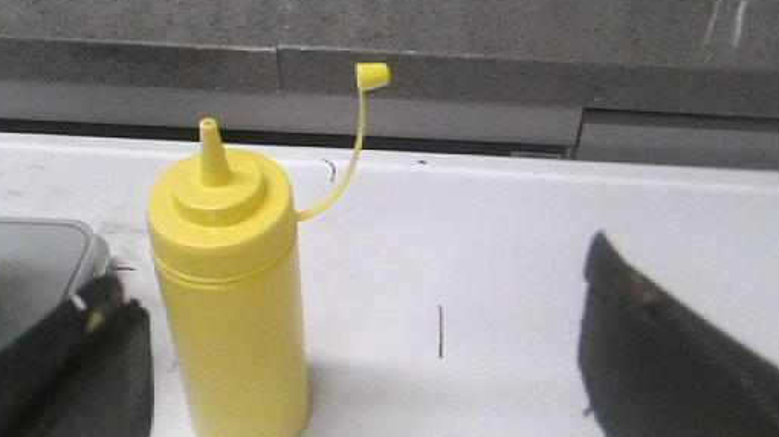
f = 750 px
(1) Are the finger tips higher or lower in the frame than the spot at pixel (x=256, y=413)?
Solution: higher
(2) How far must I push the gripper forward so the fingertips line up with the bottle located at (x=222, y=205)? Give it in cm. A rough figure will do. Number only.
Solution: 16
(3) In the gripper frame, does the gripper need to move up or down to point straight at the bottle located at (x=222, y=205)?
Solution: down
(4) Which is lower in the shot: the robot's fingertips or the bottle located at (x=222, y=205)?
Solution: the robot's fingertips
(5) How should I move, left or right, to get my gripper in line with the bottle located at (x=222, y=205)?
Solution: left
